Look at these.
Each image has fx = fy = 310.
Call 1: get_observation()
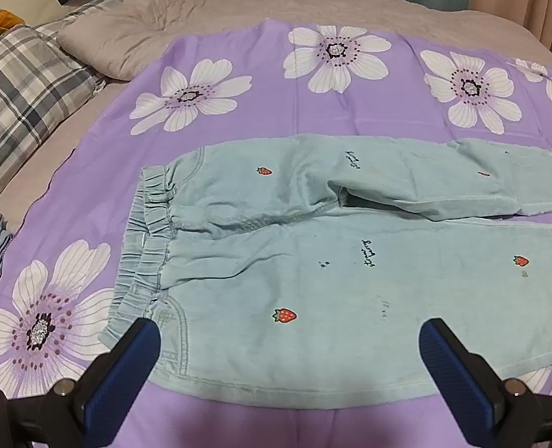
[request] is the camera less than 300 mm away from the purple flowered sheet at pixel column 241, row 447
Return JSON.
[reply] {"answer": true}
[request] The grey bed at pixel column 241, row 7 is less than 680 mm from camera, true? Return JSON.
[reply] {"answer": false}
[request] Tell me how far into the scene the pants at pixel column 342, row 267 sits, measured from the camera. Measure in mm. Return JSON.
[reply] {"answer_mm": 283}
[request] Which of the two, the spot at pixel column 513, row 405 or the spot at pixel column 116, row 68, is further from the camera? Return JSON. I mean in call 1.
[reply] {"answer": "spot at pixel column 116, row 68"}
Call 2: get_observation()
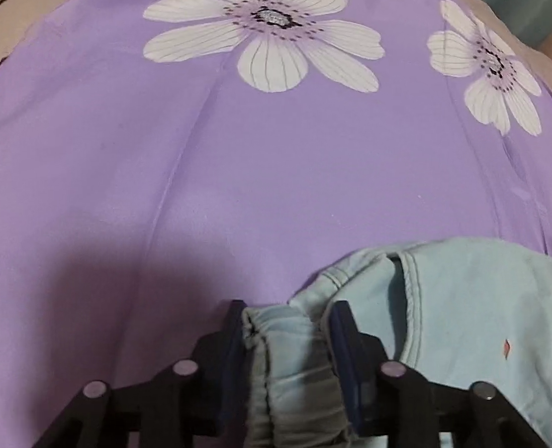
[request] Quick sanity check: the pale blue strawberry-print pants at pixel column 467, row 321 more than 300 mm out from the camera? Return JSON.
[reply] {"answer": false}
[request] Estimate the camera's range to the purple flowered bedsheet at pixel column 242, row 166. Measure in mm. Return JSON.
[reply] {"answer_mm": 157}
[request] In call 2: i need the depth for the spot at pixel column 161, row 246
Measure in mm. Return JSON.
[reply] {"answer_mm": 124}
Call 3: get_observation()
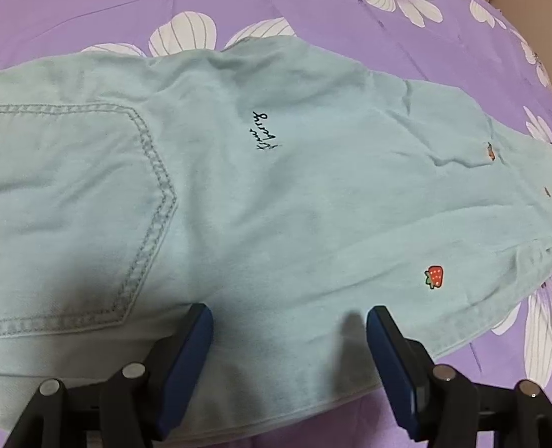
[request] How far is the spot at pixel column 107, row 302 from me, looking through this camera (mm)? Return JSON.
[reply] {"answer_mm": 100}
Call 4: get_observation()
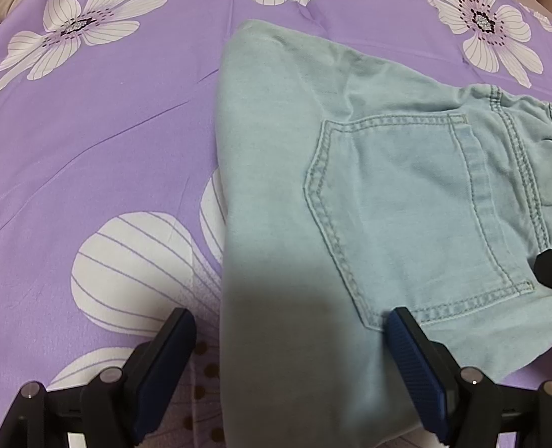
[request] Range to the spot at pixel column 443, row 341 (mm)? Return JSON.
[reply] {"answer_mm": 99}
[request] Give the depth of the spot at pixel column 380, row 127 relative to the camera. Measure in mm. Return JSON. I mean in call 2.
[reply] {"answer_mm": 216}
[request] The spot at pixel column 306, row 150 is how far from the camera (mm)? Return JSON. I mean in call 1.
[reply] {"answer_mm": 340}
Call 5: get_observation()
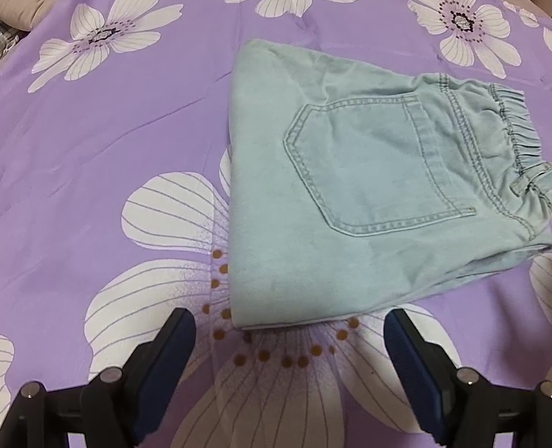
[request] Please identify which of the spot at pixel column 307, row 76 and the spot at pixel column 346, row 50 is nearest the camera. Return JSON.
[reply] {"answer": "spot at pixel column 307, row 76"}
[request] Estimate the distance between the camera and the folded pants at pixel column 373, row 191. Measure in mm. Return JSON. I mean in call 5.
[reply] {"answer_mm": 180}
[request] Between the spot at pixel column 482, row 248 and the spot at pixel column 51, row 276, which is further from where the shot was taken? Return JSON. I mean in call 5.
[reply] {"answer": "spot at pixel column 51, row 276"}
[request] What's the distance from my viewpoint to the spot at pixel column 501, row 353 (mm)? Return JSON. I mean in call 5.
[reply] {"answer_mm": 138}
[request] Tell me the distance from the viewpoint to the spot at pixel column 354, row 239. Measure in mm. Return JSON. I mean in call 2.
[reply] {"answer_mm": 157}
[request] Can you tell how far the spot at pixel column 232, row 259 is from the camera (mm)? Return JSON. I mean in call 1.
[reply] {"answer_mm": 303}
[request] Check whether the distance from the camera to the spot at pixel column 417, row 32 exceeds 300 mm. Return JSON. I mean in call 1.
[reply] {"answer": true}
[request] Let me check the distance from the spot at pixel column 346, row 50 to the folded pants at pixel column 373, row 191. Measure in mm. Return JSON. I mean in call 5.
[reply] {"answer_mm": 222}
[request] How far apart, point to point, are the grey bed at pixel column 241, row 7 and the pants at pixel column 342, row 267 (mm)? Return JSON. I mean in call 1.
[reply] {"answer_mm": 1032}
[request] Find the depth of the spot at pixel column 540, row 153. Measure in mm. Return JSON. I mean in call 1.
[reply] {"answer_mm": 391}
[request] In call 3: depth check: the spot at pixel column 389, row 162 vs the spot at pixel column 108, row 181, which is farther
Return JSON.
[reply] {"answer": "spot at pixel column 389, row 162"}
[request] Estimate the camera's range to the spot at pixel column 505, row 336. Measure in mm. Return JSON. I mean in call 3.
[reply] {"answer_mm": 152}
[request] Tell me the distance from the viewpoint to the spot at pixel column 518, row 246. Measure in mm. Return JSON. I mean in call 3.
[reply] {"answer_mm": 175}
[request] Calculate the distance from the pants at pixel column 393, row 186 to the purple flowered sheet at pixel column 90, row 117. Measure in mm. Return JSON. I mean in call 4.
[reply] {"answer_mm": 206}
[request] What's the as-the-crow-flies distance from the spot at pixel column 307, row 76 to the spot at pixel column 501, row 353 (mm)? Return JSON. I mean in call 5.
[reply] {"answer_mm": 227}
